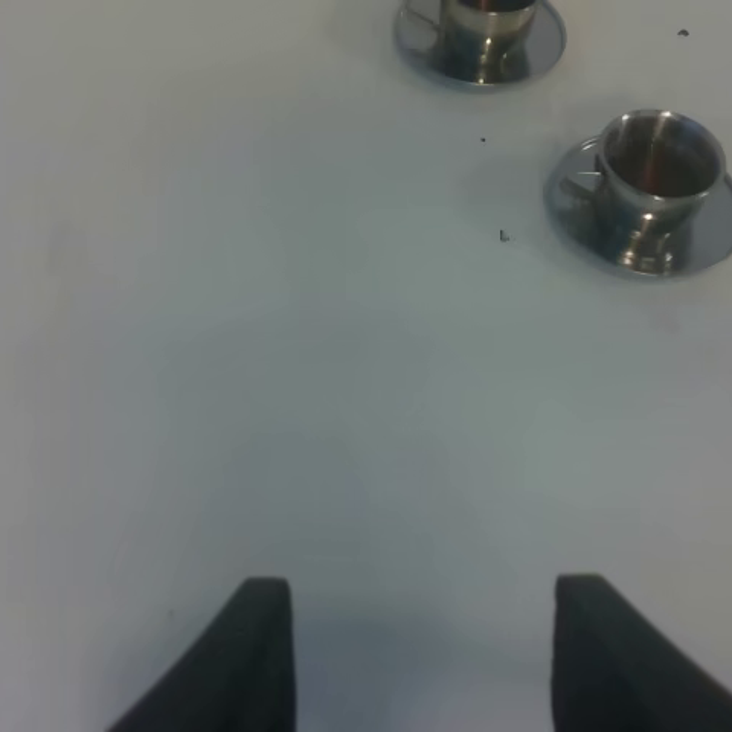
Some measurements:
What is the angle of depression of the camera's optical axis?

About 58 degrees

